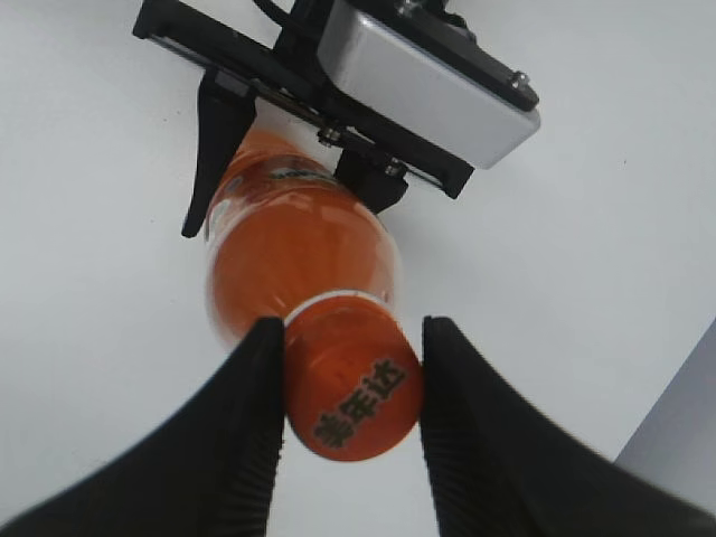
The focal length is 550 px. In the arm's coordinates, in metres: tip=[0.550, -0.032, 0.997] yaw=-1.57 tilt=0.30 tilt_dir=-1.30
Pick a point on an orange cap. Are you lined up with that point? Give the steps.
Orange cap: pixel (352, 392)
Spot straight below the gripper: (355, 362)
Error right in the picture ≈ -0.004 m
Error up in the picture ≈ 0.001 m
Picture right, in the arm's axes = (cos(yaw), sin(yaw)) = (cos(-1.57), sin(-1.57)) = (0.001, -1.000)
Picture up, in the arm's axes = (-sin(yaw), cos(yaw)) = (1.000, 0.001)
Move = error right × picture right + error up × picture up = -0.004 × (0.001, -1.000) + 0.001 × (1.000, 0.001) = (0.001, 0.004) m
Target = tip + move = (0.550, -0.032) + (0.001, 0.004) = (0.551, -0.028) m
Length of the move = √(0.001² + 0.004²) = 0.004 m
Lined up (within 0.02 m)? 0.004 < 0.02, so yes
